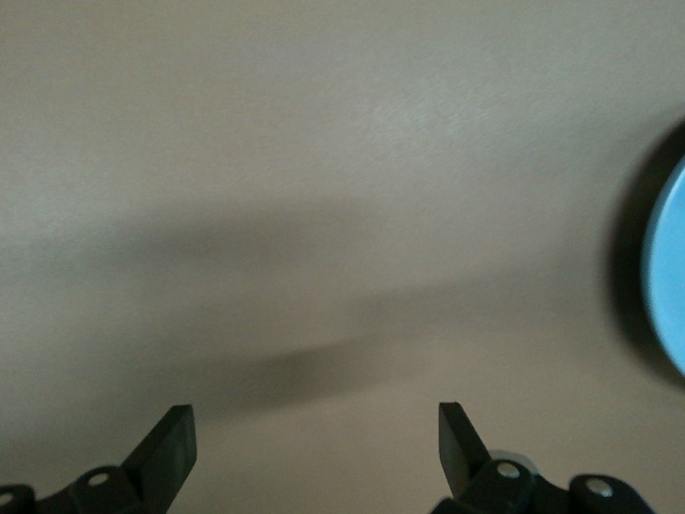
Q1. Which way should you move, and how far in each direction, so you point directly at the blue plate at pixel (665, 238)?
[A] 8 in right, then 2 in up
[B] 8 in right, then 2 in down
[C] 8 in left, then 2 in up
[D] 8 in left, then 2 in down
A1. [A] 8 in right, then 2 in up

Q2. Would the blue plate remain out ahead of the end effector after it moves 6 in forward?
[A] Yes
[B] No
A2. [B] No

